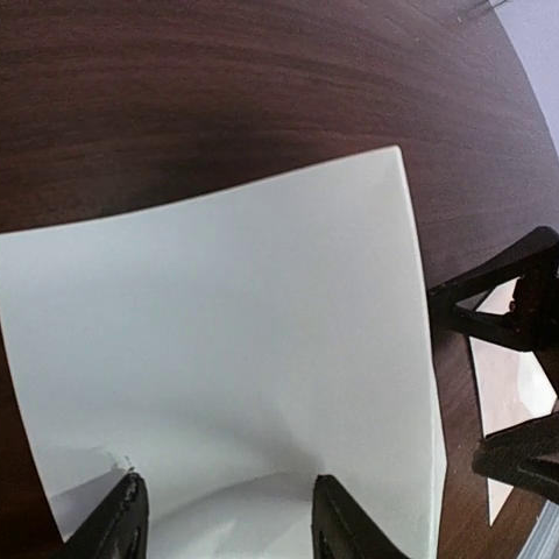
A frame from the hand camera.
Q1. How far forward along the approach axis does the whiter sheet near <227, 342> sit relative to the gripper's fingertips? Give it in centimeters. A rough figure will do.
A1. 4 cm.

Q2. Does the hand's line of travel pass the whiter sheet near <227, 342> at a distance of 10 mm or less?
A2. No.

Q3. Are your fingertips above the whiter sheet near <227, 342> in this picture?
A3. No.

